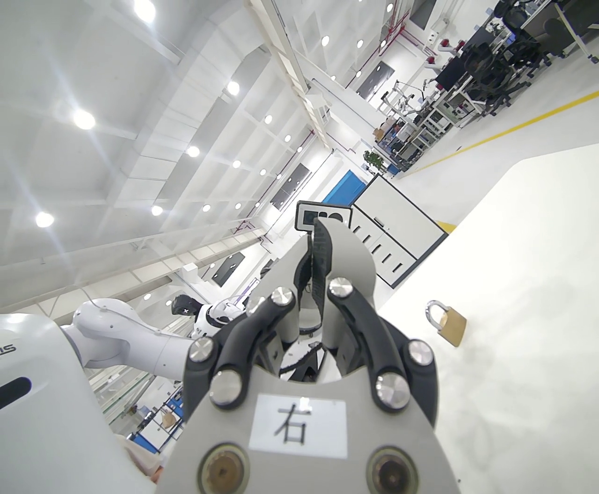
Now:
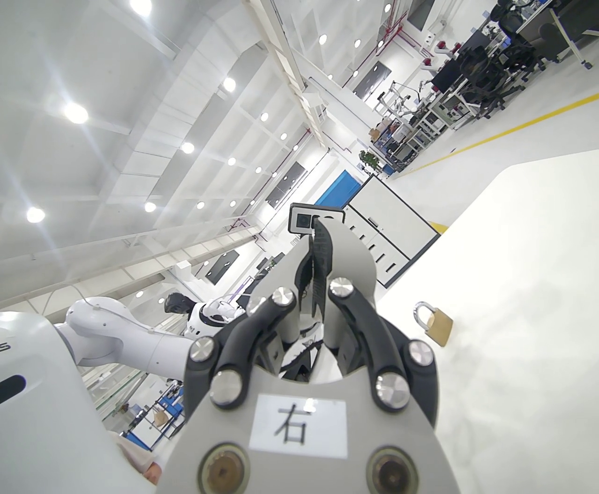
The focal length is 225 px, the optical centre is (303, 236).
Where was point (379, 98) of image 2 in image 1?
[382, 98]
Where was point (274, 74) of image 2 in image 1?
[278, 76]
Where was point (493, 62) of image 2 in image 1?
[498, 59]
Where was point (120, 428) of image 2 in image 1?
[128, 430]
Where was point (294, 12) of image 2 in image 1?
[296, 14]
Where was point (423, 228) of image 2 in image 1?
[430, 227]
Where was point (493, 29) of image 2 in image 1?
[497, 25]
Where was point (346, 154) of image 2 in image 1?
[350, 155]
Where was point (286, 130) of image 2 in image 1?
[290, 132]
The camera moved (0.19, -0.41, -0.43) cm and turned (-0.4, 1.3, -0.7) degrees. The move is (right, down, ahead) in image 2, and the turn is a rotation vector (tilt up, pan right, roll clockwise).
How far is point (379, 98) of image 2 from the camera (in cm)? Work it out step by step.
Match in image 1: (382, 98)
Lens distortion: small
Corrected for the turn = (382, 98) rotated by (0.4, -1.3, 0.7) degrees = (378, 98)
Parallax in x = 378 - 379 = -1 px, too small to triangulate
Depth by eye ~ 574.8 cm
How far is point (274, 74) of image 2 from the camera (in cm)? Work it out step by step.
Match in image 1: (278, 76)
Lens distortion: small
Corrected for the turn = (278, 76) rotated by (0.4, -1.3, 0.7) degrees = (275, 73)
Parallax in x = 275 - 274 = 1 px, too small to triangulate
Depth by eye ~ 464.7 cm
